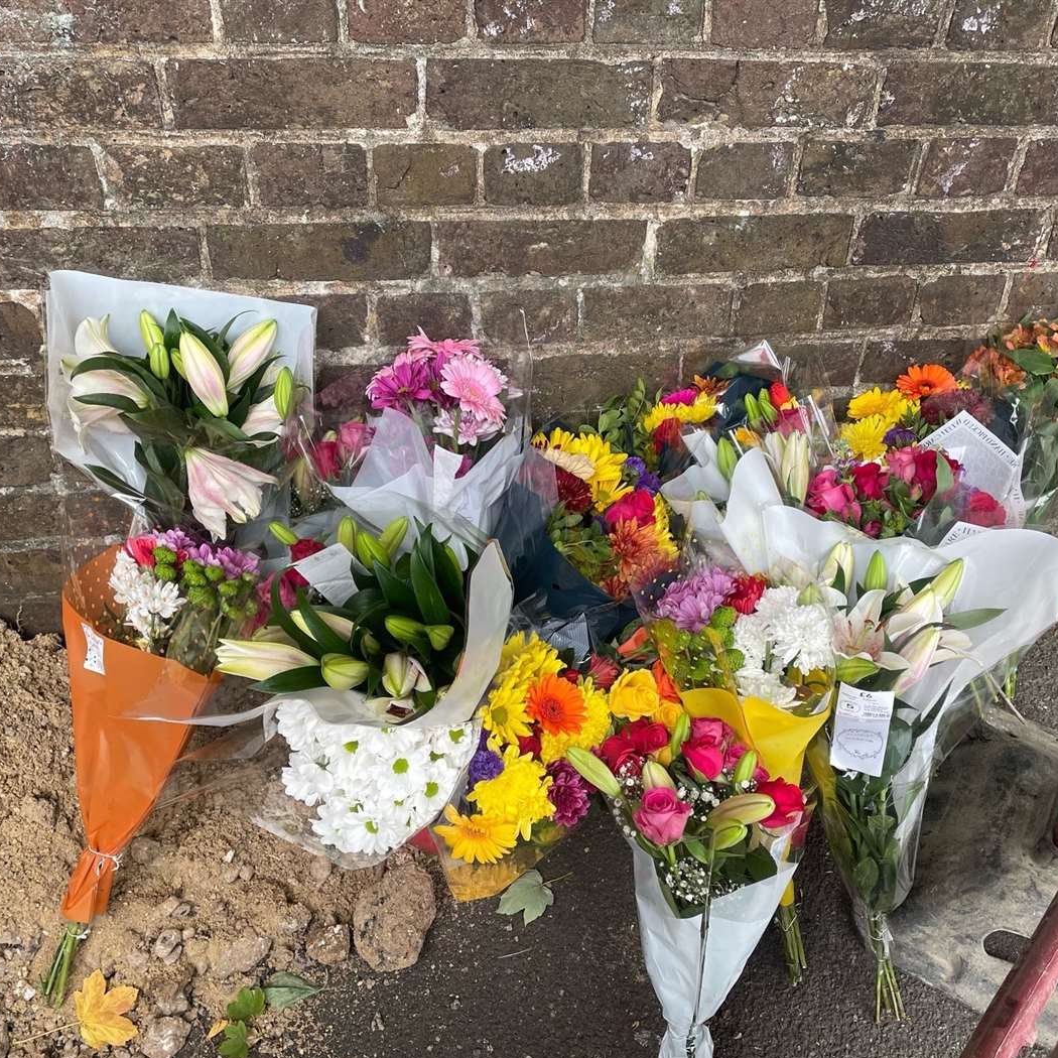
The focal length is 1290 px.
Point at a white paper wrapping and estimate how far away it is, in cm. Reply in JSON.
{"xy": [127, 339], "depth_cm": 120.4}
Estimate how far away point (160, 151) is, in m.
1.163
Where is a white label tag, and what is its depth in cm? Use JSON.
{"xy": [861, 731], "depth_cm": 103.8}
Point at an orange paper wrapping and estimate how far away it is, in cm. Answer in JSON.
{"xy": [118, 736], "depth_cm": 113.5}
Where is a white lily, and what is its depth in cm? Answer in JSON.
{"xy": [223, 490], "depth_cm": 110.4}
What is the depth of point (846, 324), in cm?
141.6
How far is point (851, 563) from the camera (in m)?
1.076
